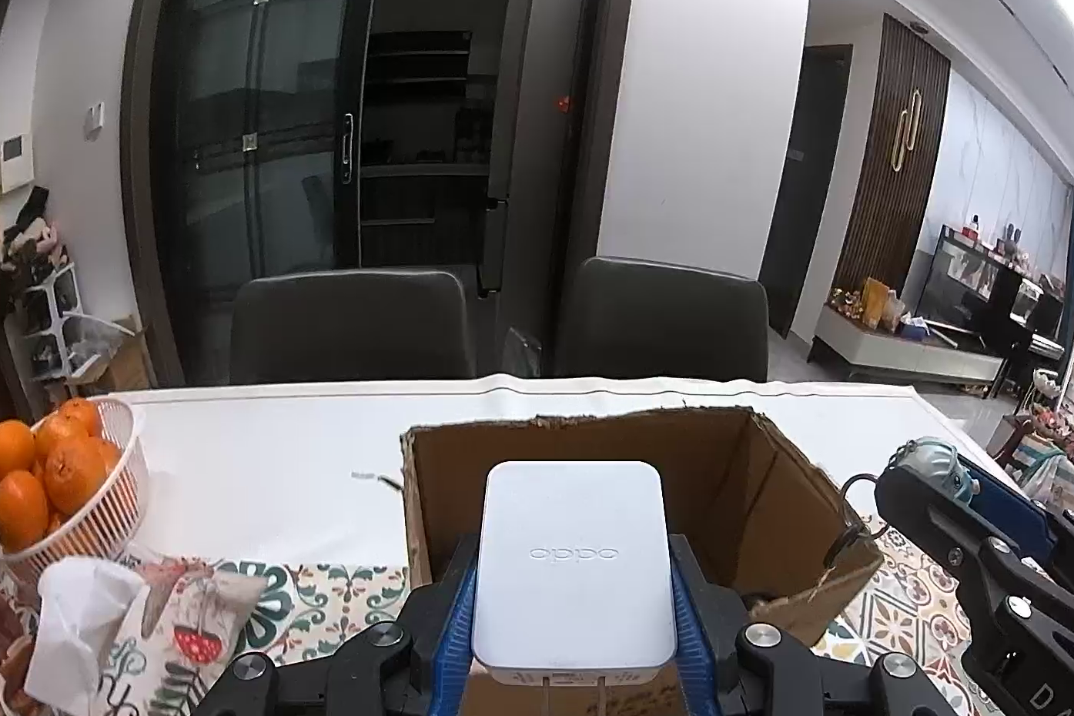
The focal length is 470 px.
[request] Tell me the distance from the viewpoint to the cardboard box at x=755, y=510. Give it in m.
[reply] The cardboard box at x=755, y=510 sits about 0.317 metres away.
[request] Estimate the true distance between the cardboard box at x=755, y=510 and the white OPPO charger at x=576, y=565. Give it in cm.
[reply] Looks like 25.3 centimetres.
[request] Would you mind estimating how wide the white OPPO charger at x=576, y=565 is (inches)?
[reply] Around 1.7 inches across.
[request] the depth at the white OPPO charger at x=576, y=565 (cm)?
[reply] It's roughly 10.2 centimetres from the lens.
